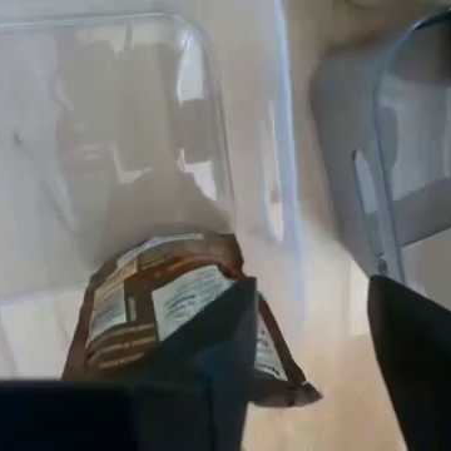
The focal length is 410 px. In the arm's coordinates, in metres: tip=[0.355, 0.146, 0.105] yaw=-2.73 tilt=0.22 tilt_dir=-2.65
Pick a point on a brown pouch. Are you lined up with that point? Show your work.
Brown pouch: at (155, 283)
Going straight down, the gripper lands at: (246, 186)
Error right in the image ≈ -0.046 m
Error up in the image ≈ -0.023 m
Image right, in the arm's axes = (cos(yaw), sin(yaw)) = (cos(-2.73), sin(-2.73)) = (-0.916, -0.400)
Image up, in the arm's axes = (-sin(yaw), cos(yaw)) = (0.400, -0.916)
Move = error right * image right + error up * image up = -0.046 * (-0.916, -0.400) + (-0.023) * (0.400, -0.916) = (0.033, 0.039) m
Goal = tip + move = (0.355, 0.146) + (0.033, 0.039) = (0.388, 0.185) m
Distance to move = sqrt(0.033^2 + 0.039^2) = 0.051 m
Lined up (within 0.02 m)? 0.051 >= 0.02, so no
